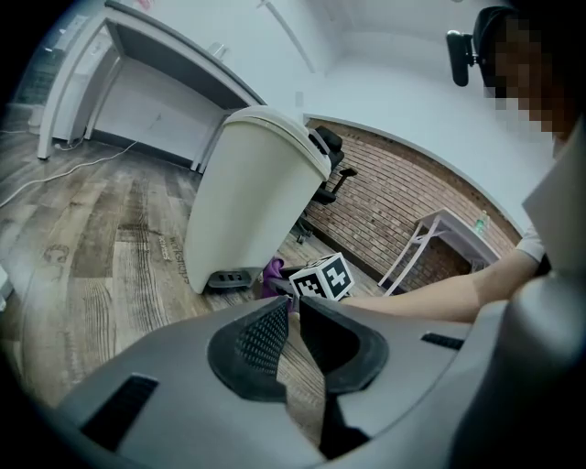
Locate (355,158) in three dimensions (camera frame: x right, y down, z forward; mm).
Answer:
(719, -817, 1437)

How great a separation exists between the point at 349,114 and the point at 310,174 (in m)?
1.843

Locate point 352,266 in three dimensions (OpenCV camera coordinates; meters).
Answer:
(0.563, 0.356, 1.260)

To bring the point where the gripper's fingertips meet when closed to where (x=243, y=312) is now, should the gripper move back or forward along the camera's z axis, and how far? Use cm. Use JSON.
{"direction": "back", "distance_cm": 3.6}

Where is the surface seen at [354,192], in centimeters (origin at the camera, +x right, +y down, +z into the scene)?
(66.9, -40.0, 142.6)

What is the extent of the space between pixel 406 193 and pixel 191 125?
2247mm

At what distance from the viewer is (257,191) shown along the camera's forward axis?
0.699 feet

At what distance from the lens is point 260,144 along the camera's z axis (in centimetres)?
18.3

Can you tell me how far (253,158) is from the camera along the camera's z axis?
7.56 inches

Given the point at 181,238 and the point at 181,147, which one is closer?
the point at 181,238

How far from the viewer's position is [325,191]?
0.989 meters

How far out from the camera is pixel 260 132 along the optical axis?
17.6cm

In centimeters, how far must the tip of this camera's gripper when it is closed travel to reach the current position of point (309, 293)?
11.8

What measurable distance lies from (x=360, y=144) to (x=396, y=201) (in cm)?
79.5

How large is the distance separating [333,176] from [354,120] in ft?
2.463

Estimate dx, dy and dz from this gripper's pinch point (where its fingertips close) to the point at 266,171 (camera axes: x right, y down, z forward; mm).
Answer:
(-49, -141, 91)

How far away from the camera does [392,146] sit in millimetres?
1230

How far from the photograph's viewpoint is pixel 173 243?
34.6 centimetres

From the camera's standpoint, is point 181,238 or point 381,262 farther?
point 381,262

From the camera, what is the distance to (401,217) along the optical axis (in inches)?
46.45

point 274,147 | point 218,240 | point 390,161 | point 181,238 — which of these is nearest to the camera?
point 274,147

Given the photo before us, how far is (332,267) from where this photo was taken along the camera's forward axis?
0.218m

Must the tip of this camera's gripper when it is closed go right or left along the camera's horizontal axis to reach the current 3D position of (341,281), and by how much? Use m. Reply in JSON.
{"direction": "right", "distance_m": 0.071}

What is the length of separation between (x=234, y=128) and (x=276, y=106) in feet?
6.152

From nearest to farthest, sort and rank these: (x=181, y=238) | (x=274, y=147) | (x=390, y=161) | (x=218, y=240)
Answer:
(x=274, y=147) → (x=218, y=240) → (x=181, y=238) → (x=390, y=161)

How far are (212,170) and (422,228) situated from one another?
153.7cm

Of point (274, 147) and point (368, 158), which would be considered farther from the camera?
point (368, 158)
